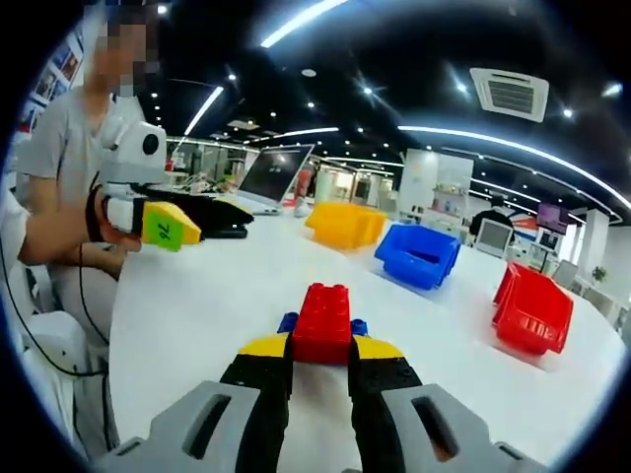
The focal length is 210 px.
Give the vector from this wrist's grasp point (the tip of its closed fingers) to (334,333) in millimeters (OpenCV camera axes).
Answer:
(-3, -2, -20)

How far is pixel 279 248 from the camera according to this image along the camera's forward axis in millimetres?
351

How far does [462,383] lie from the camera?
108 millimetres

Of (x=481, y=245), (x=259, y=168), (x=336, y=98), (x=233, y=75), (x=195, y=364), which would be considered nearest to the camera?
(x=195, y=364)

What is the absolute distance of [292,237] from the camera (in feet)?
1.419

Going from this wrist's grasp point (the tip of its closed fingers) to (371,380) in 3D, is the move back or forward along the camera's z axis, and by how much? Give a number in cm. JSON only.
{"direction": "back", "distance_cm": 6.7}

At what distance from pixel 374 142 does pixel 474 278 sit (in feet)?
16.372

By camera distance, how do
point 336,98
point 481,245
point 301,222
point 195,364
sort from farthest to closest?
point 336,98
point 481,245
point 301,222
point 195,364

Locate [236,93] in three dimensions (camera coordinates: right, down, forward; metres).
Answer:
(-1.738, -3.007, 3.267)

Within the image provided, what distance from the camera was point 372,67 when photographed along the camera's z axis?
6.940 ft

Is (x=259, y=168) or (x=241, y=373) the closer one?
(x=241, y=373)

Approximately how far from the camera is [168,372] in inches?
3.30

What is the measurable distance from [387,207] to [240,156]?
3933 millimetres

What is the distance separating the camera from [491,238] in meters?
1.868

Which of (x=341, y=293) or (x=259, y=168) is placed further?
(x=259, y=168)

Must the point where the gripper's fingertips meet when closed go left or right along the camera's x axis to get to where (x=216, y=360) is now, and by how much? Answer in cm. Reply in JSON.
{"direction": "left", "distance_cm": 8.2}

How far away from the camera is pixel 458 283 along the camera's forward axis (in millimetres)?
337

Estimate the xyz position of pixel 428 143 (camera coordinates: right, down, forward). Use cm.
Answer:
(263.2, -231.3, 418.6)

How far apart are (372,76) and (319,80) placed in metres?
0.902

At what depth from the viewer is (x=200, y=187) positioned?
2.959 feet

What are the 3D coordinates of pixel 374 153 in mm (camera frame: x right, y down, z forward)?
(1329, -2097, 4700)

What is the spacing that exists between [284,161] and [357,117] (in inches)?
159.77

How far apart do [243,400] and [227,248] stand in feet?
0.947

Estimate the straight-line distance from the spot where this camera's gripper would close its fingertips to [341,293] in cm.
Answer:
2.6

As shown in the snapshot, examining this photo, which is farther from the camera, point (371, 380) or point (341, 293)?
point (341, 293)

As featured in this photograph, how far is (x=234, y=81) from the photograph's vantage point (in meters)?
2.810

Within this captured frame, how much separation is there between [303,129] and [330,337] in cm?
538.8
